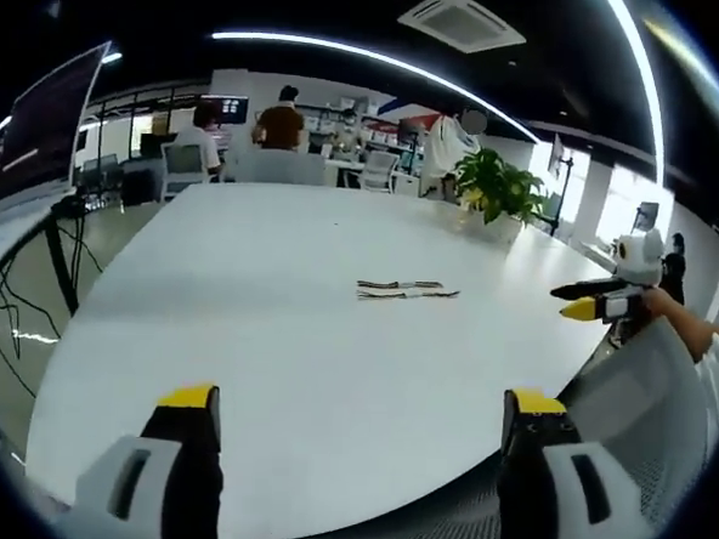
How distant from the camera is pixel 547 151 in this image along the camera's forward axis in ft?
14.490

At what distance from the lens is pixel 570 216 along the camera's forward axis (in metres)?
4.059

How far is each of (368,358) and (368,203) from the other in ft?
2.660

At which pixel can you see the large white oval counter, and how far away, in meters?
[284,335], 0.270 meters

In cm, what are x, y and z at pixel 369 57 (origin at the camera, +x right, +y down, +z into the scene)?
(16.8, -408.3, 369.0)

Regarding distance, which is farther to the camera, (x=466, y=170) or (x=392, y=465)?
(x=466, y=170)

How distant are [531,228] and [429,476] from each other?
1.874 meters

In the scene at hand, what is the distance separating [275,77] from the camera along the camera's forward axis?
13.830ft

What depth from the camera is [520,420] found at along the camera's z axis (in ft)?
0.237

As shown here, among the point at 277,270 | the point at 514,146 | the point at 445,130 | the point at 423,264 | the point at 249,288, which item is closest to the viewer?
the point at 249,288

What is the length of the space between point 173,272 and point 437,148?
5.491 feet

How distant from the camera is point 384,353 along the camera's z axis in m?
0.273

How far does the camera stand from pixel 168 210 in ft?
1.917

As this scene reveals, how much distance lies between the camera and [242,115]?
2579 mm

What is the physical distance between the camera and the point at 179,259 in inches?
14.48

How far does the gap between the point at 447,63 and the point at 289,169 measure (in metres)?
4.137

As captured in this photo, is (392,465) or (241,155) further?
(241,155)

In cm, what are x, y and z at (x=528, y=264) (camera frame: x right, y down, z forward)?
(55.0, -2.0, 70.4)
